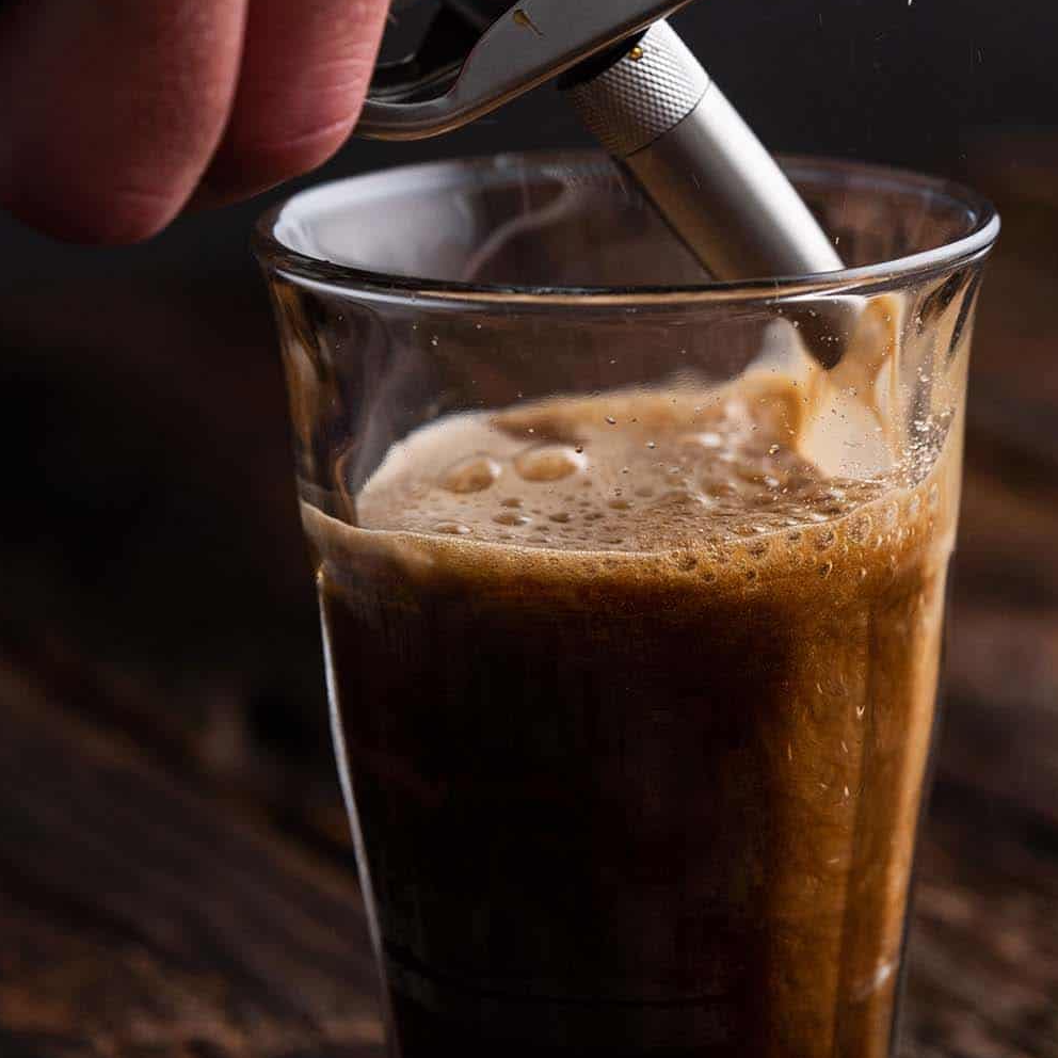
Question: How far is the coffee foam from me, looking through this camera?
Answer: 417 millimetres

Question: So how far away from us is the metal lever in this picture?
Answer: 397 millimetres

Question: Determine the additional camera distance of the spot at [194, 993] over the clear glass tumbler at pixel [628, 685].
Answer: 91 millimetres

